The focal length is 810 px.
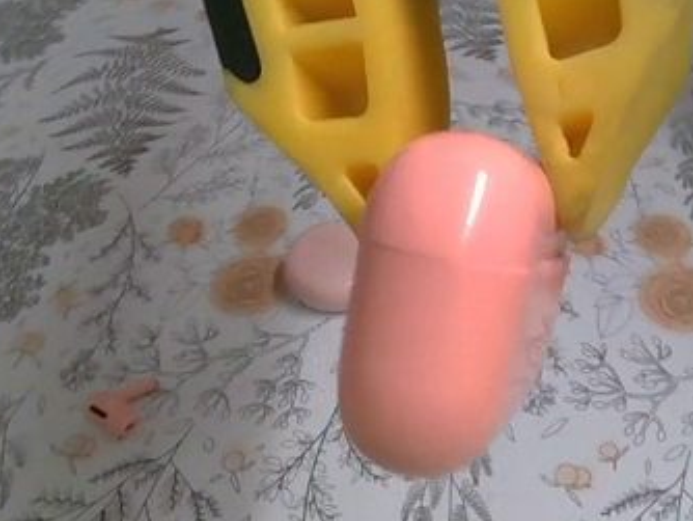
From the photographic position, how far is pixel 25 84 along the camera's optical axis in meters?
0.551

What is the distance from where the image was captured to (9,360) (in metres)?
0.383

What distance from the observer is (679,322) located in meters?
0.347

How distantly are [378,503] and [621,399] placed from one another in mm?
108

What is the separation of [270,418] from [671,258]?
0.200 meters

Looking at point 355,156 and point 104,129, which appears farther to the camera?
point 104,129

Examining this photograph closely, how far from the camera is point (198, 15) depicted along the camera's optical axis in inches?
23.14

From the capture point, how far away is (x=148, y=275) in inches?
16.16

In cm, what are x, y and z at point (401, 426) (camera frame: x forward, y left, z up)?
(9.3, -0.6, -1.9)

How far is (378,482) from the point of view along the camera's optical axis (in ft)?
1.028

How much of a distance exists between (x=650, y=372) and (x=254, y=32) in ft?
0.883

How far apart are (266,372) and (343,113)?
0.245m

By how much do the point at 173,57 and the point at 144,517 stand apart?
33.5 centimetres

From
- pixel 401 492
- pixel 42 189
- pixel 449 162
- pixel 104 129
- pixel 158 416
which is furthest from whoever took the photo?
pixel 104 129

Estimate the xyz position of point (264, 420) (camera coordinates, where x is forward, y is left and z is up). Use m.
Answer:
(0.341, 0.034, -0.067)

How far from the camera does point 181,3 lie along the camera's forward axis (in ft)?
1.978

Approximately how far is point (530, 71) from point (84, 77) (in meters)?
0.490

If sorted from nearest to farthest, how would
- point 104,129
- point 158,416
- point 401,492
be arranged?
point 401,492, point 158,416, point 104,129

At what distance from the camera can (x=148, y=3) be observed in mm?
608

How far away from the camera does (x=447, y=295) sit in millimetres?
89

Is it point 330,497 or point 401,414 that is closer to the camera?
point 401,414

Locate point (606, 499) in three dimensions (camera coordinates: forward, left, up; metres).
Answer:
(0.295, -0.098, -0.090)

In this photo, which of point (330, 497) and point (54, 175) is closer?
point (330, 497)
